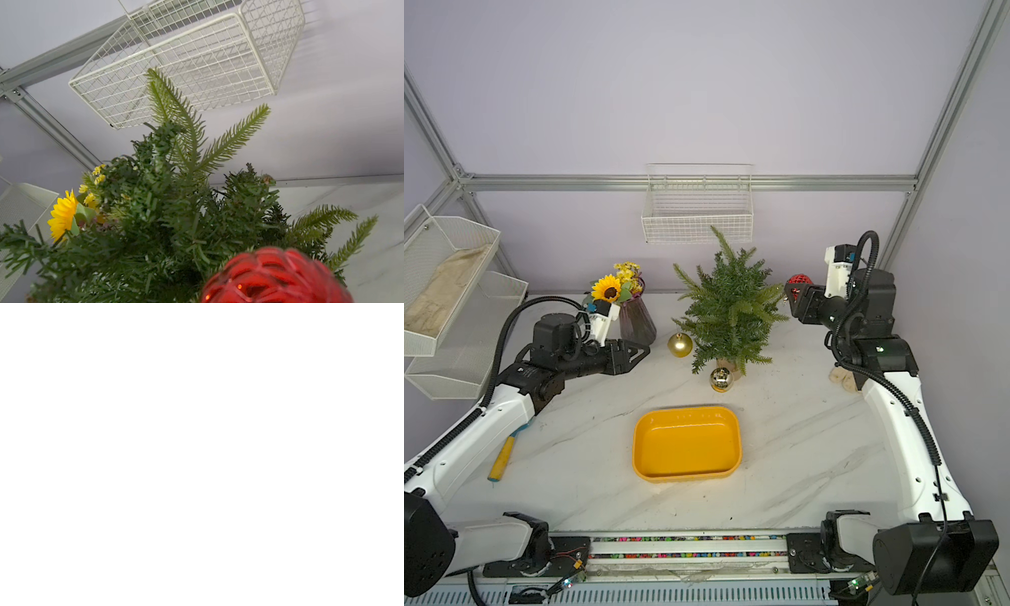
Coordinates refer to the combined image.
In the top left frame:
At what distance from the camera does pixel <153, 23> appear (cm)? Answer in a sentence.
The camera is separated from pixel <153, 23> by 48.0 centimeters.
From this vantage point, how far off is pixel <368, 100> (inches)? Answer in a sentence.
The estimated depth of pixel <368, 100> from the camera is 16.5 inches.
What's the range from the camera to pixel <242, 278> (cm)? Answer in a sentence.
Pixel <242, 278> lies at roughly 7.6 centimeters from the camera.
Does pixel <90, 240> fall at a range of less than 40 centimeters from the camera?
Yes
